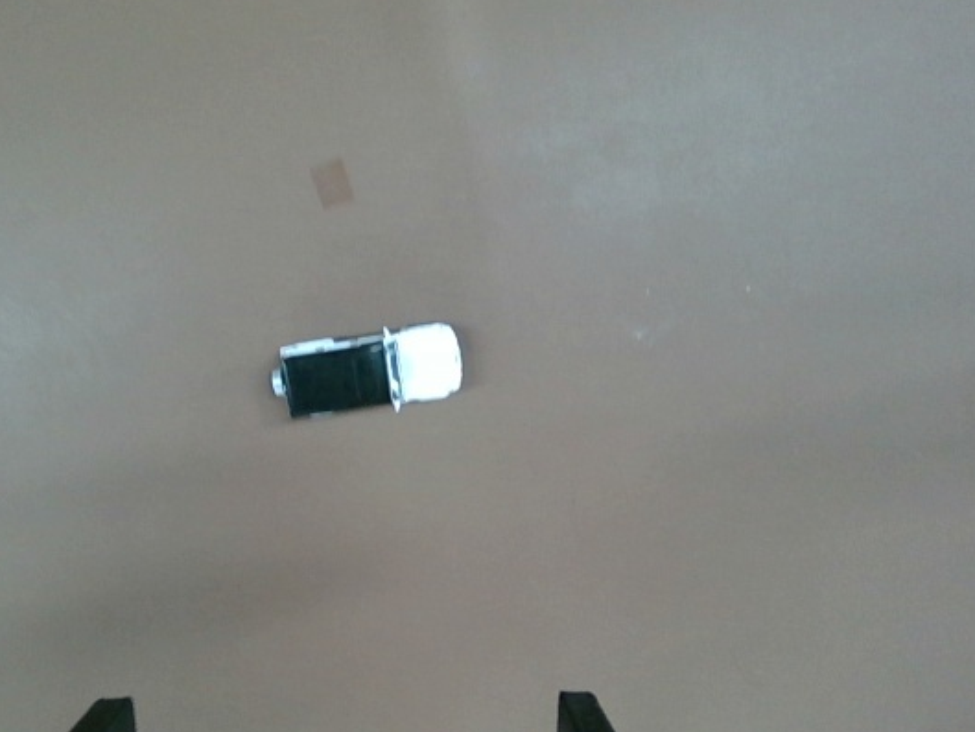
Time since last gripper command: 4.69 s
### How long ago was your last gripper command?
My last gripper command was 4.69 seconds ago.

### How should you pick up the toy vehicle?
Close the gripper gently across its narrow sides and lift it straight up.

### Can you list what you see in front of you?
A toy vehicle, a small brown patch, and gripper tips on a brownish surface.

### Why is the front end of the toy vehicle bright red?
It isn't red; it's white.

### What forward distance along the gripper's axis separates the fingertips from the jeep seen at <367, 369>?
about 0.333 metres

